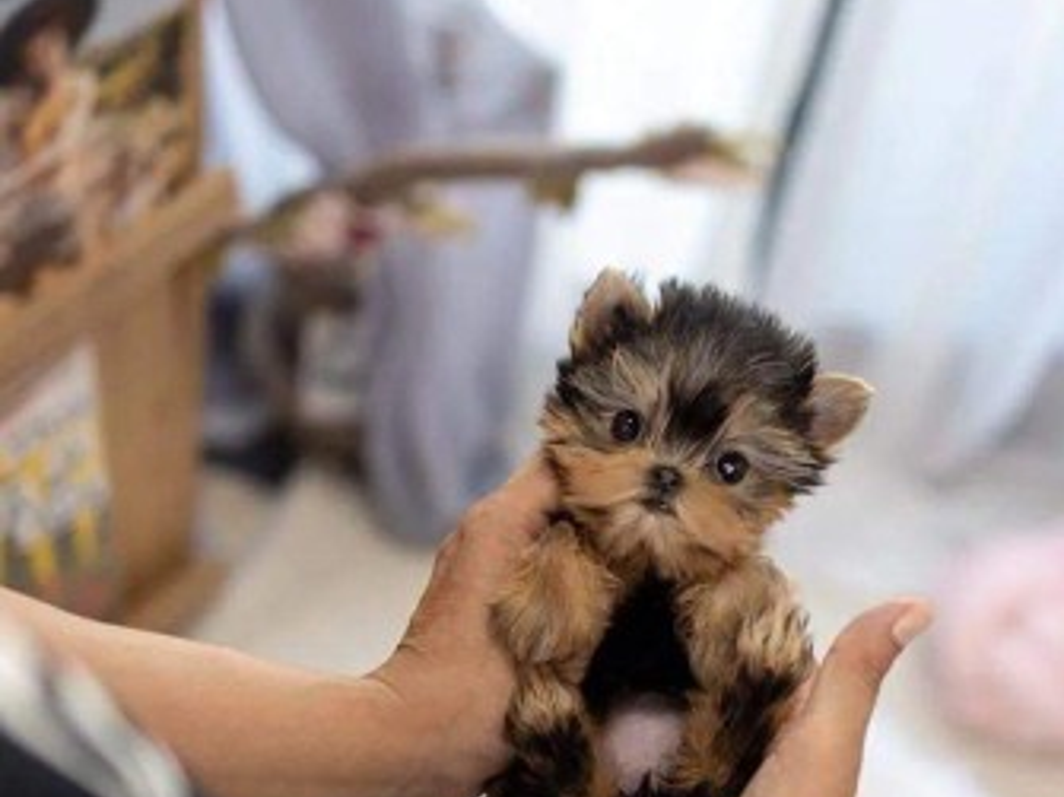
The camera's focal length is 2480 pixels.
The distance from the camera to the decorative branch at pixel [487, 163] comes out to 180 centimetres.
